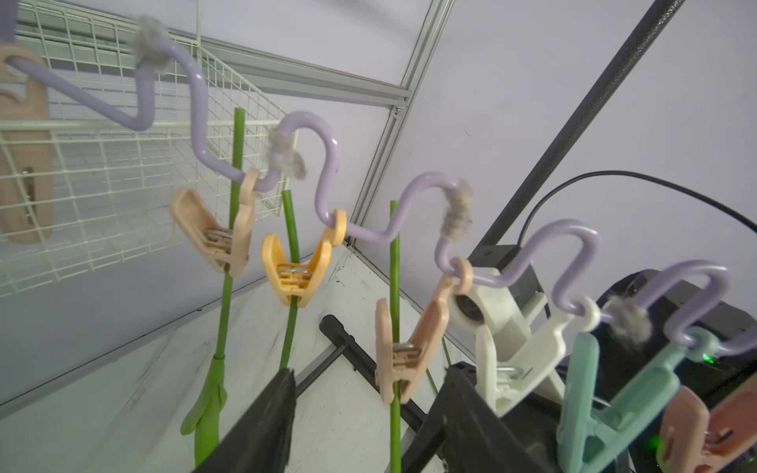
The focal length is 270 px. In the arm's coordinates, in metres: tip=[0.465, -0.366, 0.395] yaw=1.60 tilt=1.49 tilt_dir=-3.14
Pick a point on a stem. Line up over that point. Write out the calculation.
Stem: pixel (395, 427)
Going straight down, the gripper lands: below the picture
Gap right in the picture ≈ 0.026 m
Gap up in the picture ≈ 0.006 m
Picture right, in the arm's axes = (cos(yaw), sin(yaw)) = (cos(1.60), sin(1.60)) = (-0.029, 1.000)
Picture up, in the arm's axes = (-sin(yaw), cos(yaw)) = (-1.000, -0.029)
Move = gap right × picture right + gap up × picture up = 0.026 × (-0.029, 1.000) + 0.006 × (-1.000, -0.029) = (-0.007, 0.026) m
New position = tip + move = (0.465, -0.366) + (-0.007, 0.026) = (0.458, -0.340) m
Distance to move = √((-0.007)² + 0.026²) = 0.027 m
Lined up already (within 0.02 m)? 0.027 ≥ 0.02, so no
